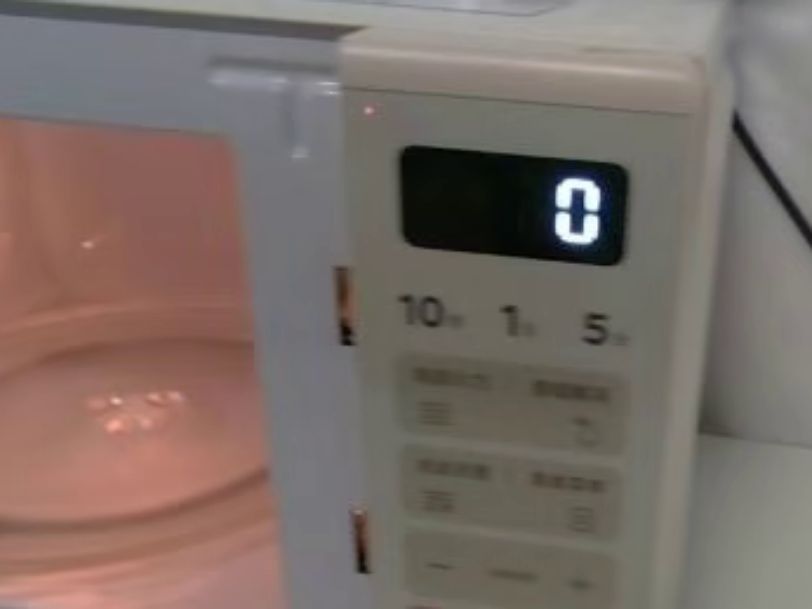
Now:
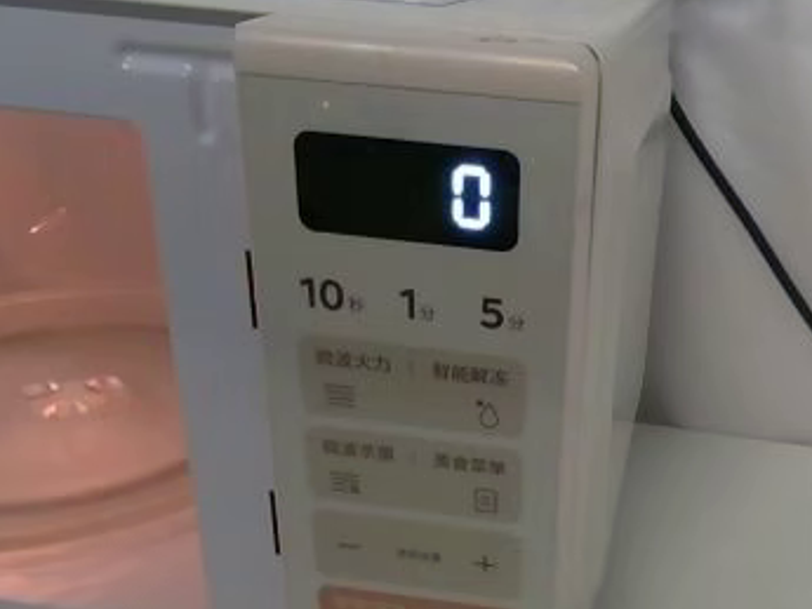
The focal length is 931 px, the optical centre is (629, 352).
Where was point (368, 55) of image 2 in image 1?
[476, 67]
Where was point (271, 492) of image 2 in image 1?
[356, 510]
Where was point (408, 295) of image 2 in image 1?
[510, 311]
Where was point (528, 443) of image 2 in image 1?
[627, 460]
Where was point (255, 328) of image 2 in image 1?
[347, 344]
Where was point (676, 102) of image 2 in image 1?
[736, 110]
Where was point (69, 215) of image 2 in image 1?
[123, 229]
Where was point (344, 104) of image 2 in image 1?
[451, 118]
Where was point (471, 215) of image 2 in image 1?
[577, 229]
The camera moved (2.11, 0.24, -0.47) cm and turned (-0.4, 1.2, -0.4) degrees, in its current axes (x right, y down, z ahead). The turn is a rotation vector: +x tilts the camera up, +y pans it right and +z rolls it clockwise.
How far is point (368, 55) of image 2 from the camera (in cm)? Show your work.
In image 1: (476, 67)
Lens distortion: small
With the camera's turn undone = (476, 67) rotated by (0.4, -1.2, 0.4) degrees = (458, 58)
Disparity in x = 458 − 368 = 90 px
Pixels from centre = 458 − 629 = -171 px
Depth = (focal length × move right − pixels from centre × move ahead) / disparity = (931 × 2.11 − (-171) × (-0.47)) / 90 = (1964.41 − 80.37) / 90 = 1884.04 / 90 = 20.9 cm
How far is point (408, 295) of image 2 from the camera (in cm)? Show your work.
In image 1: (510, 311)
Lens distortion: small
With the camera's turn undone = (510, 311) rotated by (0.4, -1.2, 0.4) degrees = (490, 303)
Disparity in x = 490 − 408 = 82 px
Pixels from centre = 490 − 629 = -139 px
Depth = (focal length × move right − pixels from centre × move ahead) / disparity = (931 × 2.11 − (-139) × (-0.47)) / 82 = (1964.41 − 65.33) / 82 = 1899.08 / 82 = 23.2 cm
